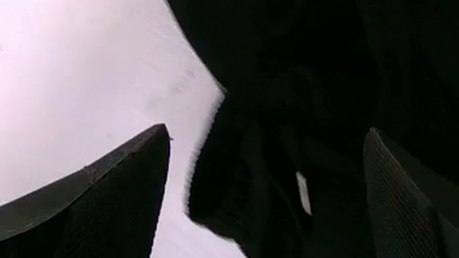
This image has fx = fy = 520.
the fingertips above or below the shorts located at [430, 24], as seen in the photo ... below
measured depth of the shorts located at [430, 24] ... 23.9 cm
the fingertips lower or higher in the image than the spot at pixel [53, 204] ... higher
